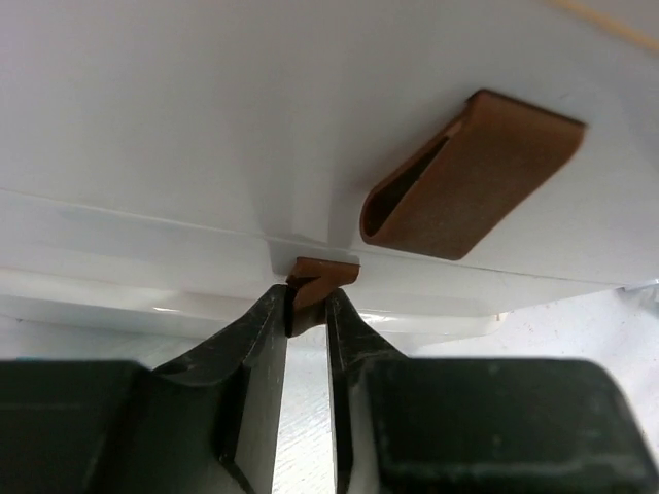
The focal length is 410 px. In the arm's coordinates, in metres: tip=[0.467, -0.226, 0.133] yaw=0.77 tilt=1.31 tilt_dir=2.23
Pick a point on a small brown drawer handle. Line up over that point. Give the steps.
Small brown drawer handle: pixel (322, 274)
Where the gripper would land: (307, 296)
Gap right in the picture ≈ -0.004 m
Gap up in the picture ≈ 0.001 m
Picture right, in the arm's axes = (cos(yaw), sin(yaw)) = (cos(0.77), sin(0.77)) = (0.718, 0.696)
Picture up, in the arm's axes = (-sin(yaw), cos(yaw)) = (-0.696, 0.718)
Move = gap right · picture right + gap up · picture up = -0.004 · (0.718, 0.696) + 0.001 · (-0.696, 0.718) = (-0.004, -0.002) m
Goal = tip + move = (0.467, -0.226) + (-0.004, -0.002) = (0.463, -0.228) m
Distance to move = √((-0.004)² + (-0.002)²) = 0.004 m
Lined up before moving (within 0.02 m)? 0.004 < 0.02, so yes
